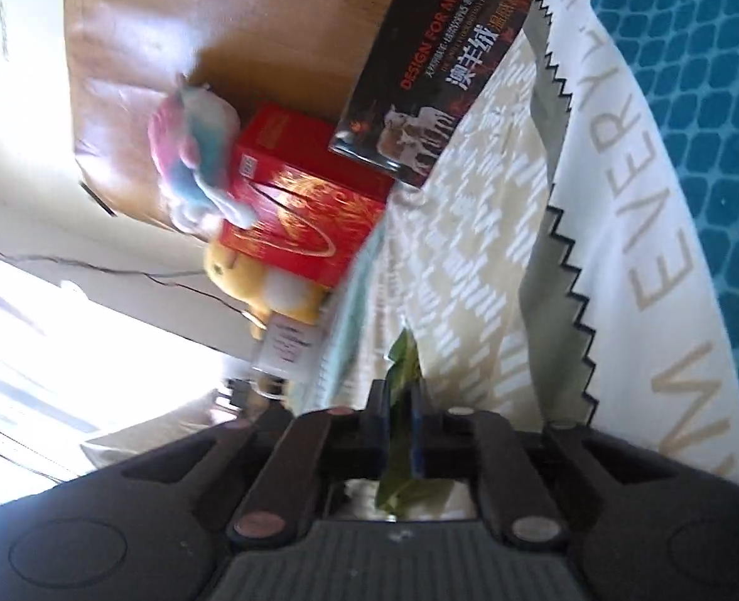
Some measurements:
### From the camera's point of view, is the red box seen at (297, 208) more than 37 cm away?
yes

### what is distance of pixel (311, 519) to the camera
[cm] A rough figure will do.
6 cm

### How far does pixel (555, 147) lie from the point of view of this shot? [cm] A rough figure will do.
16 cm

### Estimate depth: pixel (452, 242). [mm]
250 mm

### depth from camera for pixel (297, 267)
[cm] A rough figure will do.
67 cm

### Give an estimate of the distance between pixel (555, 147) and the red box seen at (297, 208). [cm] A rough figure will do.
44 cm

